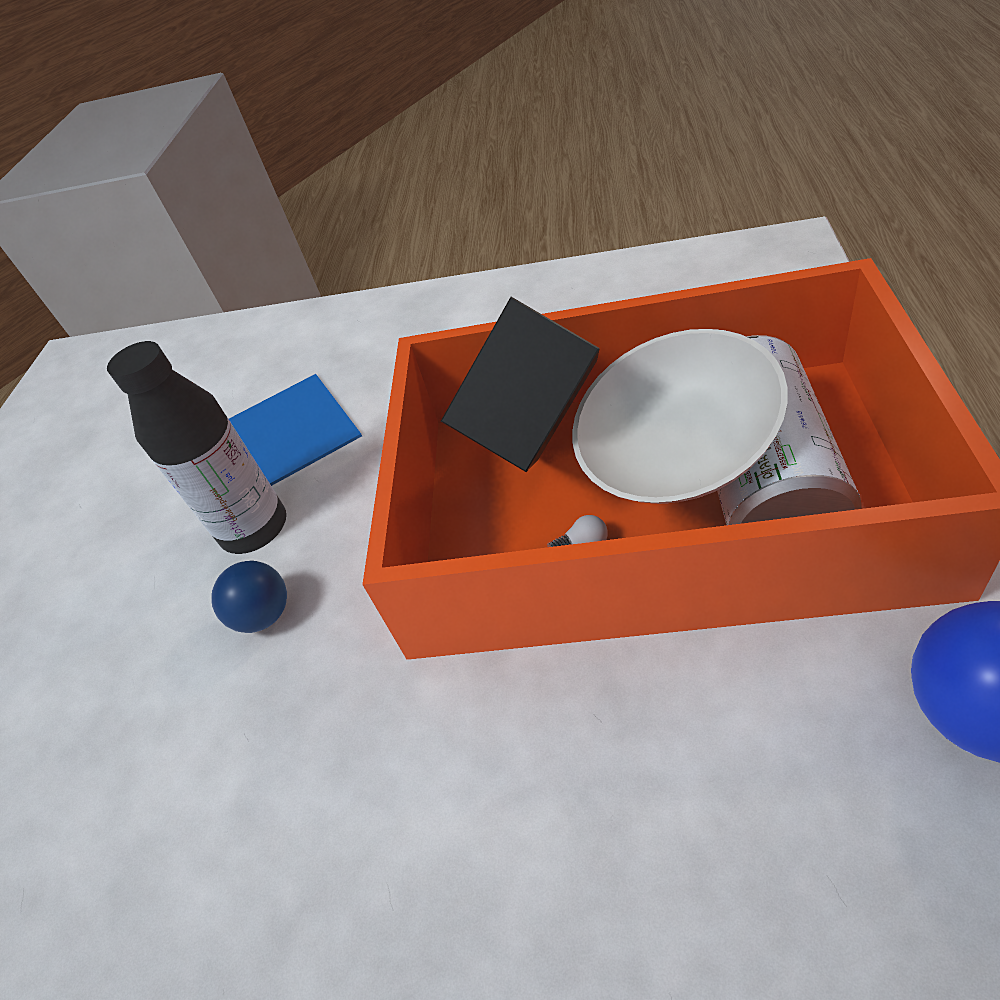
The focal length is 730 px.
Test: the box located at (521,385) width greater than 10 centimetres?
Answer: no
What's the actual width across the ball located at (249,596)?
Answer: I'd estimate 4.1 centimetres.
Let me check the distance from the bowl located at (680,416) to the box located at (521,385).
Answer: It's about 9.5 centimetres.
